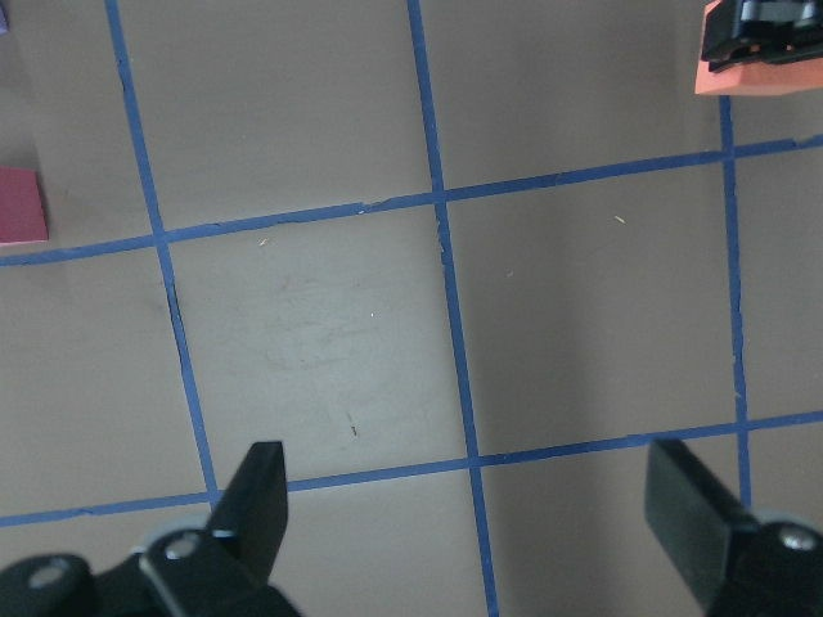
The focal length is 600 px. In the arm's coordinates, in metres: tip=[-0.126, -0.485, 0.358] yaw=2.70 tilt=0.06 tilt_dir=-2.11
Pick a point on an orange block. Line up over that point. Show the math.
Orange block: pixel (759, 77)
Spot straight below the gripper: (442, 291)
Gap right in the picture ≈ 0.188 m
Gap up in the picture ≈ 0.143 m
Picture right, in the arm's axes = (cos(yaw), sin(yaw)) = (cos(2.70), sin(2.70)) = (-0.904, 0.427)
Picture up, in the arm's axes = (-sin(yaw), cos(yaw)) = (-0.427, -0.904)
Move = gap right × picture right + gap up × picture up = 0.188 × (-0.904, 0.427) + 0.143 × (-0.427, -0.904) = (-0.231, -0.049) m
Goal = tip + move = (-0.126, -0.485) + (-0.231, -0.049) = (-0.357, -0.534) m
Distance to move = √((-0.231)² + (-0.049)²) = 0.236 m
Lined up before moving (within 0.02 m)? 0.236 ≥ 0.02, so no
